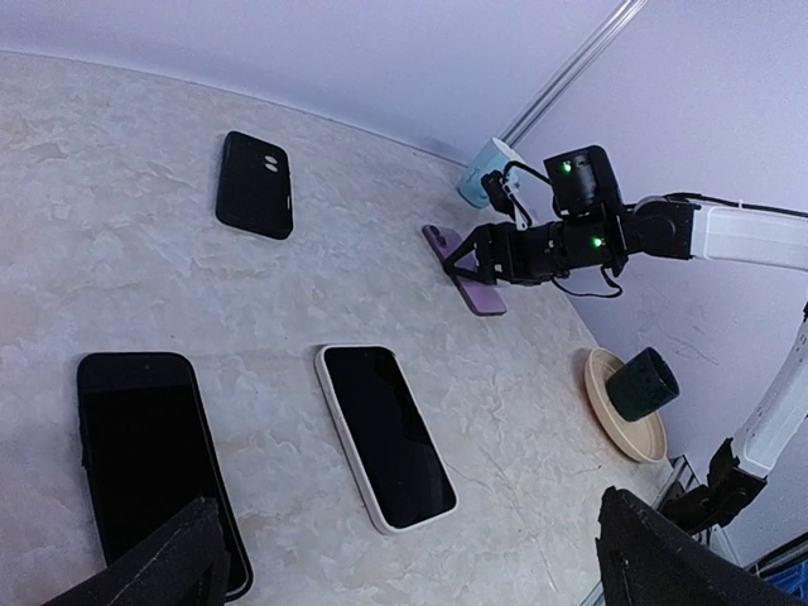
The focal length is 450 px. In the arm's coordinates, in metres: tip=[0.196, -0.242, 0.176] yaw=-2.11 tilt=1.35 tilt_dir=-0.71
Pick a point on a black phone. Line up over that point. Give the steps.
Black phone: pixel (149, 461)
Going straight down, the gripper lands at: (221, 598)
Gap right in the image ≈ -0.056 m
Gap up in the image ≈ 0.061 m
Image right, in the arm's axes = (cos(yaw), sin(yaw)) = (cos(-2.11), sin(-2.11)) = (-0.513, -0.858)
Image up, in the arm's axes = (-sin(yaw), cos(yaw)) = (0.858, -0.513)
Move = gap right · image right + gap up · image up = -0.056 · (-0.513, -0.858) + 0.061 · (0.858, -0.513) = (0.081, 0.017) m
New position = tip + move = (0.196, -0.242) + (0.081, 0.017) = (0.277, -0.225) m
Distance to move = √(0.081² + 0.017²) = 0.083 m
Lined up before moving (within 0.02 m)? 0.083 ≥ 0.02, so no
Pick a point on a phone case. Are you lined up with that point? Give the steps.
Phone case: pixel (344, 432)
Going straight down, the gripper lands at: (221, 598)
Gap right in the image ≈ 0.062 m
Gap up in the image ≈ 0.129 m
Image right, in the arm's axes = (cos(yaw), sin(yaw)) = (cos(-2.11), sin(-2.11)) = (-0.513, -0.858)
Image up, in the arm's axes = (-sin(yaw), cos(yaw)) = (0.858, -0.513)
Move = gap right · image right + gap up · image up = 0.062 · (-0.513, -0.858) + 0.129 · (0.858, -0.513) = (0.079, -0.119) m
New position = tip + move = (0.196, -0.242) + (0.079, -0.119) = (0.275, -0.361) m
Distance to move = √(0.079² + (-0.119)²) = 0.143 m
Lined up (within 0.02 m)? 0.143 ≥ 0.02, so no
